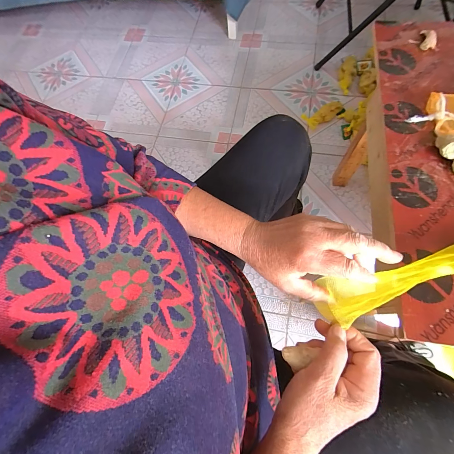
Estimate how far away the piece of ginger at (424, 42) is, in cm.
49.2
